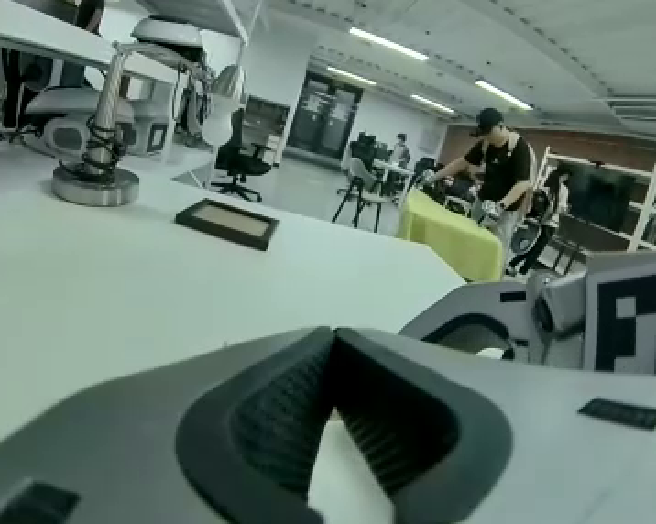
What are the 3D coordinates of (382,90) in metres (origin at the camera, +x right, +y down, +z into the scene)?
(0.889, -2.695, 3.781)

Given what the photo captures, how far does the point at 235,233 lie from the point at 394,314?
0.25m

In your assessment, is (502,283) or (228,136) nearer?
(502,283)

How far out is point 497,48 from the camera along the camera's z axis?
260.9cm

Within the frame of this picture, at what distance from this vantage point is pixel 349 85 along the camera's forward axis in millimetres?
3738

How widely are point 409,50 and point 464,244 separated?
10.015 ft

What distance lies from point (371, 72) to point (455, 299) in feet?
14.96

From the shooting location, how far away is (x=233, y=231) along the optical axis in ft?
1.33

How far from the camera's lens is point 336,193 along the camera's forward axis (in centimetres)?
432.3

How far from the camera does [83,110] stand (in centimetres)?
61.4

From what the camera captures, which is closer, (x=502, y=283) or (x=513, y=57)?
(x=502, y=283)

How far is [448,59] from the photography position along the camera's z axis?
3451 mm

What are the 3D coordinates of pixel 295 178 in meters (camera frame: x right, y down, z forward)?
(-0.523, -1.324, 4.268)

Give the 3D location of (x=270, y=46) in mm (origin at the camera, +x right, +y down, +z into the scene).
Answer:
(-981, -3475, 3566)

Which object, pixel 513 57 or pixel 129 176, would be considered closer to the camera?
pixel 129 176

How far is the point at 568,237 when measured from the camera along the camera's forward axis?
11.260 feet

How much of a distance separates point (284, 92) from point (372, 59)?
5.111 feet

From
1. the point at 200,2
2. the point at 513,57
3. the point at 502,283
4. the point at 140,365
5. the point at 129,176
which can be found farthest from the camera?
the point at 513,57

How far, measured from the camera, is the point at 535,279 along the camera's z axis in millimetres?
143

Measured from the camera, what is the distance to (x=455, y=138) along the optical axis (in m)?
4.18

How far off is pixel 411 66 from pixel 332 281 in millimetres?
4528

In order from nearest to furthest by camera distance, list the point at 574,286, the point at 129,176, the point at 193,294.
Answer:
the point at 574,286, the point at 193,294, the point at 129,176

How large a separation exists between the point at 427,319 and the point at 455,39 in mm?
4315
